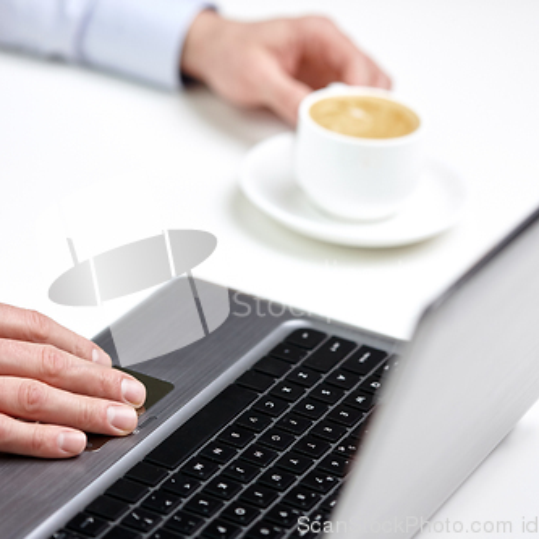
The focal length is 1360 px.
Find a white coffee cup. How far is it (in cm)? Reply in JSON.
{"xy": [355, 162], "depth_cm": 90.3}
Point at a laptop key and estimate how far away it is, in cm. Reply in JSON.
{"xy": [201, 426], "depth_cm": 73.7}
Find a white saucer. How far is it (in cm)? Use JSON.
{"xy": [322, 227], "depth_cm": 89.9}
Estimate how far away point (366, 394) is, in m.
0.761
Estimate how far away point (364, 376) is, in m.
0.773
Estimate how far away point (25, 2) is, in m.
1.129
